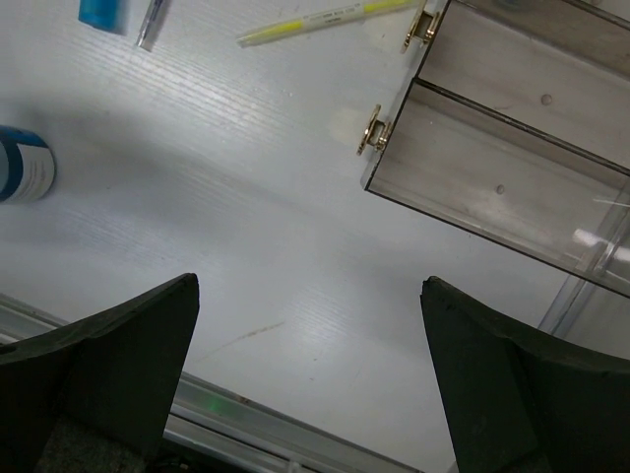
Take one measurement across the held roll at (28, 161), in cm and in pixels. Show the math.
Real span ≈ 5.8 cm
Edges: (28, 131), (28, 202)
Span in pixels = 202 - 131 = 71 px
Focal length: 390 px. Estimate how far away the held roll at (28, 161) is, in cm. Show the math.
Distance = focal length * real span / span in pixels = 390 * 5.8 / 71 = 31.9 cm
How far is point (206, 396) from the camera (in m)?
0.37
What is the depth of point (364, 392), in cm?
36.6
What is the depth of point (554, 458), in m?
0.07
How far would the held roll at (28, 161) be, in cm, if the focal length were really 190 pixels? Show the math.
Distance = focal length * real span / span in pixels = 190 * 5.8 / 71 = 15.5 cm
